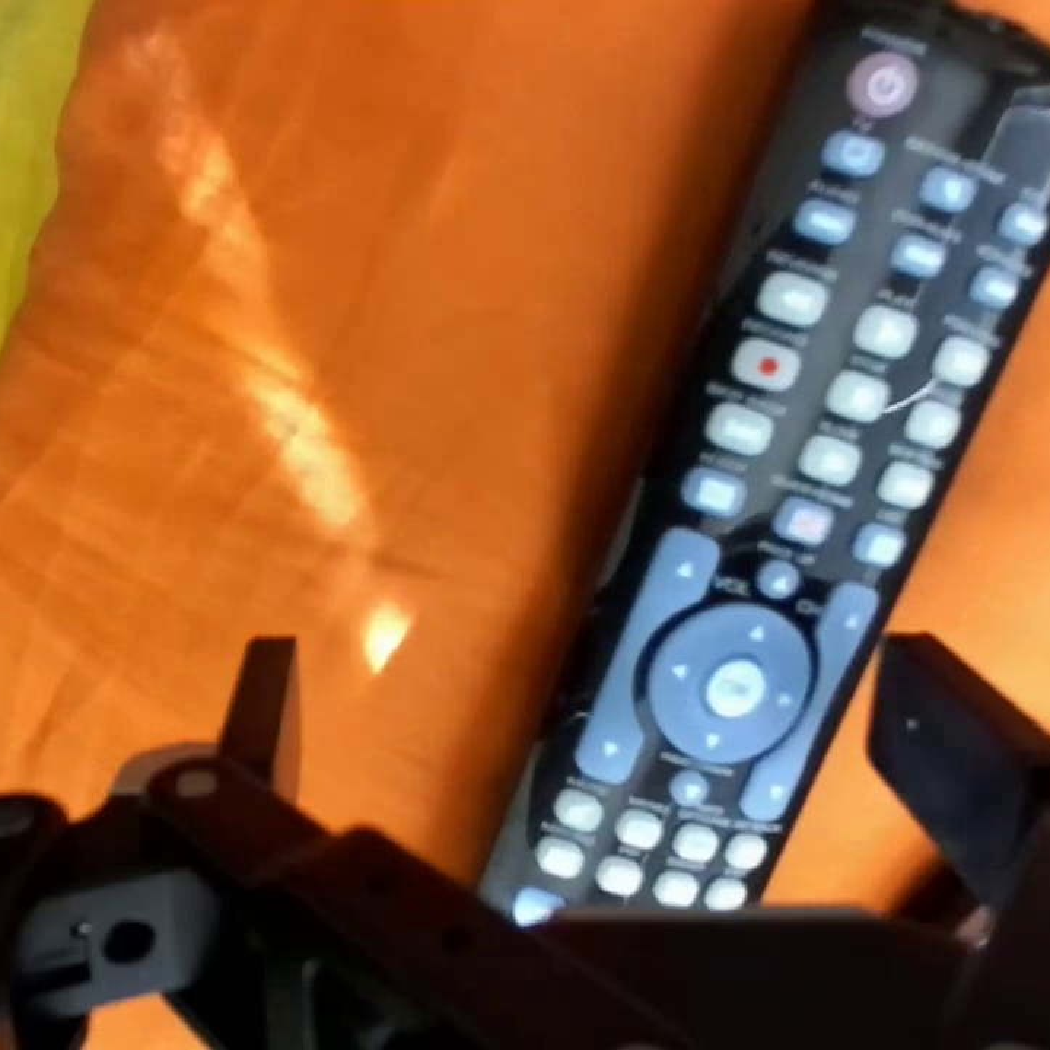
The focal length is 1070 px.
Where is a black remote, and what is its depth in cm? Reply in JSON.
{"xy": [785, 467], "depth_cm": 15.6}
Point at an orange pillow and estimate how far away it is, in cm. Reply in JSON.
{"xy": [398, 350], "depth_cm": 17.3}
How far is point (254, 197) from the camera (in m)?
0.169
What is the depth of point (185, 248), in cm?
17.4
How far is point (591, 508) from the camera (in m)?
0.179
